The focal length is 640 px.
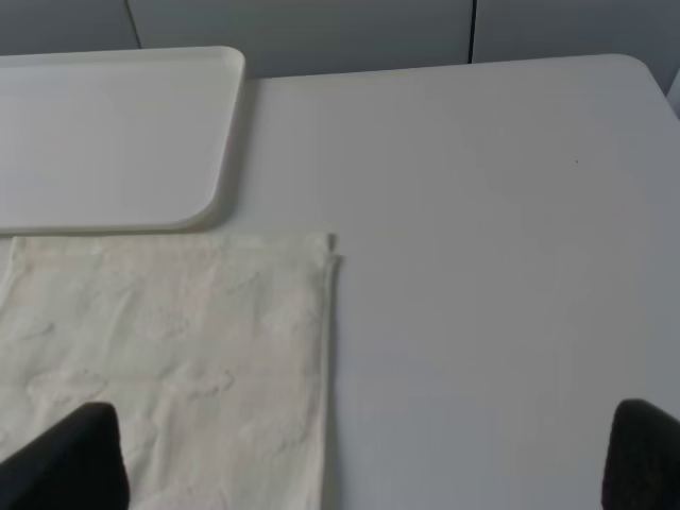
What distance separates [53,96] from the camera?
0.662 m

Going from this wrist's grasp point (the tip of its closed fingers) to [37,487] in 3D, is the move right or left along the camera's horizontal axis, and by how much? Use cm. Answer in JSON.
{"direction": "left", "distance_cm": 4.7}

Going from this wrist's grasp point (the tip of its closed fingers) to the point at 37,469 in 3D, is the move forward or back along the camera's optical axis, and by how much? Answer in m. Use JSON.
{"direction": "back", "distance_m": 0.027}

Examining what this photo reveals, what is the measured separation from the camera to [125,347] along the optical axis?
44.3cm

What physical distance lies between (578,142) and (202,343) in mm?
360

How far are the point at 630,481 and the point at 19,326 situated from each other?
448 millimetres

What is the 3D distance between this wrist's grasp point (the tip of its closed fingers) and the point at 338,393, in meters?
0.299

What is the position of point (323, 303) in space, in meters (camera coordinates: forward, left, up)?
(0.459, 0.011, -0.031)

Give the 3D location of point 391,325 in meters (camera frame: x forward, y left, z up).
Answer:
(0.446, -0.037, -0.046)

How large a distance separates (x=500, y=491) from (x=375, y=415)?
84 millimetres

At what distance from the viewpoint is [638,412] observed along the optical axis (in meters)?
0.109

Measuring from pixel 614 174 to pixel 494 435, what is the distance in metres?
0.261

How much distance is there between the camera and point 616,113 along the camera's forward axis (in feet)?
1.909

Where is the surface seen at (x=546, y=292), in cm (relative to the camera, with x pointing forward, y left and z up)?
(45.6, -14.7, -2.3)

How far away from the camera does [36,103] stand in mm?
655

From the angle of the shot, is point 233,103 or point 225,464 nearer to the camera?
point 225,464

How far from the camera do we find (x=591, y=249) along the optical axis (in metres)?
0.479

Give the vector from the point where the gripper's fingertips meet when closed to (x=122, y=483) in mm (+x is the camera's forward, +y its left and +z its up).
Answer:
(0, 45, -11)

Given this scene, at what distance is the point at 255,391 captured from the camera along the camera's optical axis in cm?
41.5

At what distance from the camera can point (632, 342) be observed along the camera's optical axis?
0.424m

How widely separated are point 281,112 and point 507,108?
0.213m

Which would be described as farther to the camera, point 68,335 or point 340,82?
point 340,82

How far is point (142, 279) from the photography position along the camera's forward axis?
1.592 ft

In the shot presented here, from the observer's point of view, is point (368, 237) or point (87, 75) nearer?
point (368, 237)

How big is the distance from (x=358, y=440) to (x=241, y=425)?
0.240 ft
